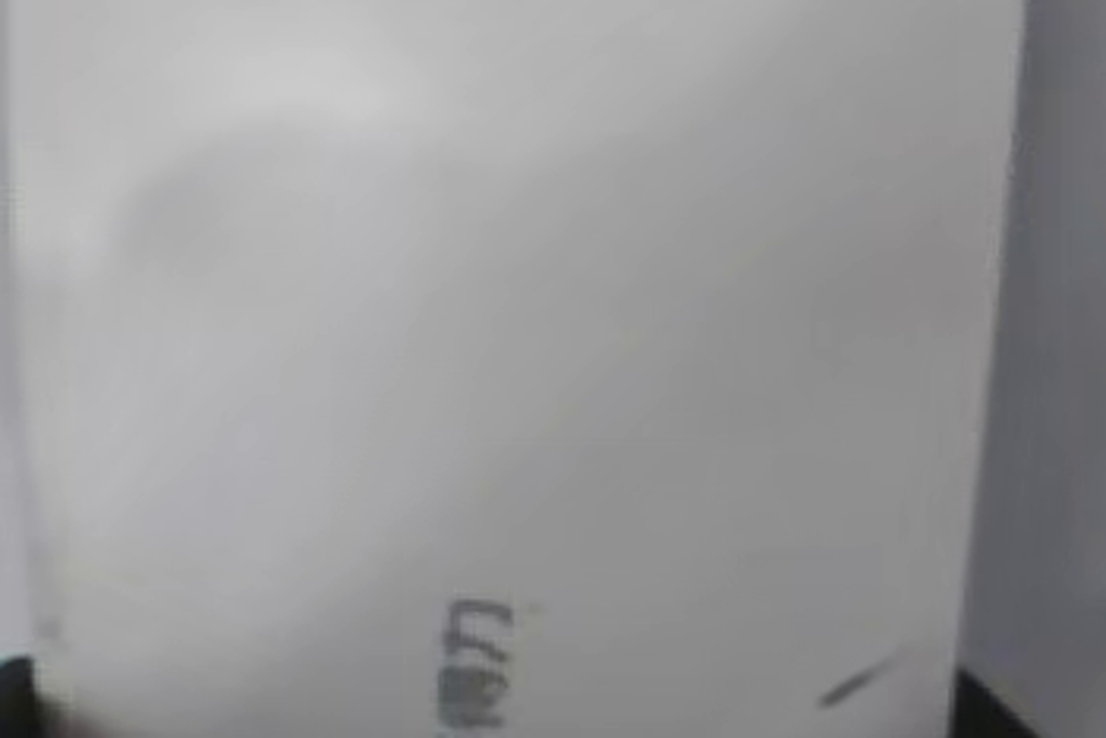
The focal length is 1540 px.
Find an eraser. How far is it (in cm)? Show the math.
Pixel: (512, 424)
Opposite edges: (36, 485), (975, 485)
Span in the image = 975 - 36 = 939 px
True span ≈ 5.9 cm
Depth = focal length × true span / span in the image = 1540 × 5.9 / 939 = 9.7 cm
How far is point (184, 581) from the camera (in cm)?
9.7
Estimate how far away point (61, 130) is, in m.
0.094
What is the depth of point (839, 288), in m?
0.091
